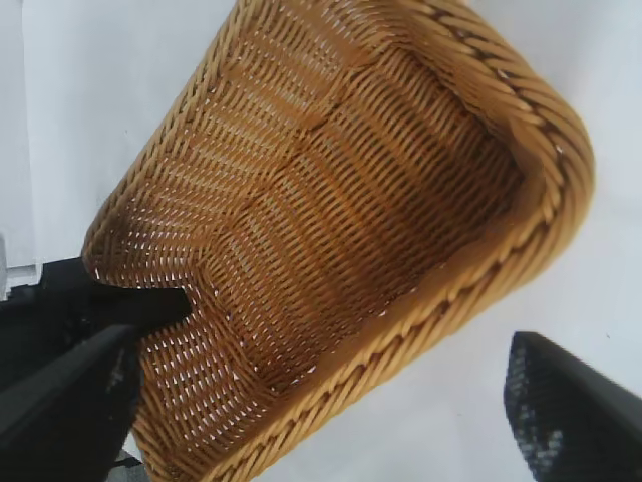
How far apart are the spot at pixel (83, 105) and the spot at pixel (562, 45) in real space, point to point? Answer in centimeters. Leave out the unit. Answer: 47.7
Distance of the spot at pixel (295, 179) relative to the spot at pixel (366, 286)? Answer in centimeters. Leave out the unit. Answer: 8.8
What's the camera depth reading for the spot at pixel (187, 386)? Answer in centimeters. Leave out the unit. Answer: 32.6
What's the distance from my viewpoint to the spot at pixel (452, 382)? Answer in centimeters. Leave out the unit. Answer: 28.8
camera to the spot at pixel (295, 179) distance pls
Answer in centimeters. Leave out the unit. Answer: 34.4
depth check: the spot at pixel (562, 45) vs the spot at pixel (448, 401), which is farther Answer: spot at pixel (448, 401)
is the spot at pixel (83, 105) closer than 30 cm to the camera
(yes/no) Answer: no
